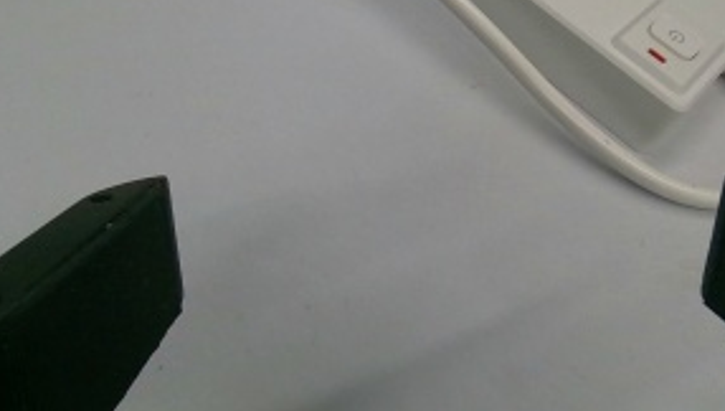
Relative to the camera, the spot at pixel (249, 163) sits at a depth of 0.17 m.
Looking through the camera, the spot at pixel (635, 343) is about 0.15 m away.
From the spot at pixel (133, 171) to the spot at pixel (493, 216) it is 0.11 m.
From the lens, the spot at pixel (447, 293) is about 0.15 m away.
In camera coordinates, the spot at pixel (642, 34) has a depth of 0.18 m.
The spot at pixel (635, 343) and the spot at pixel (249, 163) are 0.12 m apart.
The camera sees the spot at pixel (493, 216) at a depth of 0.17 m.
